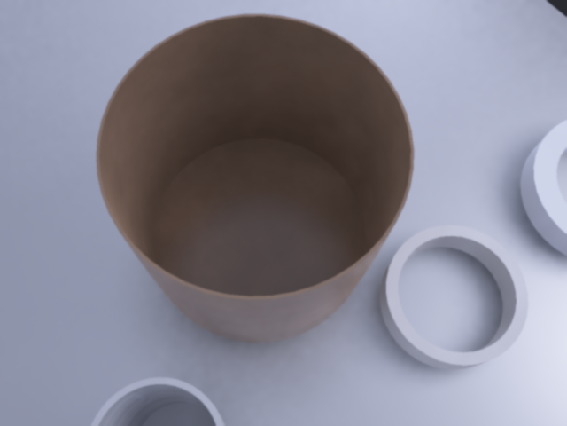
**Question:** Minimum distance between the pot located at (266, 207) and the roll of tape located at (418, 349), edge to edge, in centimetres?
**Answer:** 1.4

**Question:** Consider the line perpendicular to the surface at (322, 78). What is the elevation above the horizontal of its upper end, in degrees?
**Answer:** 1

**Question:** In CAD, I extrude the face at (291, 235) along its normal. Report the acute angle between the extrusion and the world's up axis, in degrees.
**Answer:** 0

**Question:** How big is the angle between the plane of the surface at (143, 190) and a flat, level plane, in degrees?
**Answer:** 88

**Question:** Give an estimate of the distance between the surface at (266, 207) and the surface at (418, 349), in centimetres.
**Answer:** 14.1

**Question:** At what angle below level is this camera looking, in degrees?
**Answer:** 69

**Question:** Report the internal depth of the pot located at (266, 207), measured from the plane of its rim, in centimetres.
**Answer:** 13.5

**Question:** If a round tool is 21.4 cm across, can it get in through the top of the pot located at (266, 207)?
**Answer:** no

